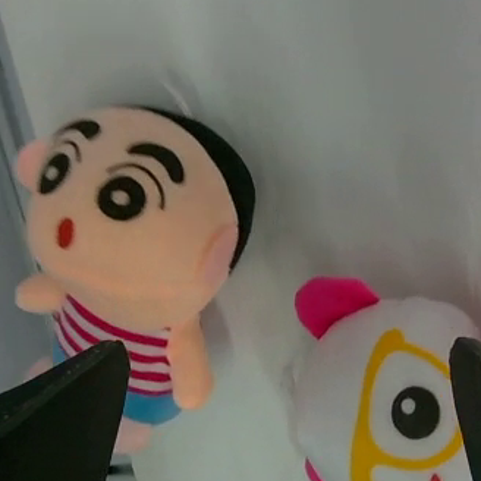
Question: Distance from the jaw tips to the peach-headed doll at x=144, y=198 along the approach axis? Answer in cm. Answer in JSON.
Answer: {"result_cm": 10.7}

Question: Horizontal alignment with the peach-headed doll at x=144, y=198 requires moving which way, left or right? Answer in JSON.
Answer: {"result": "left"}

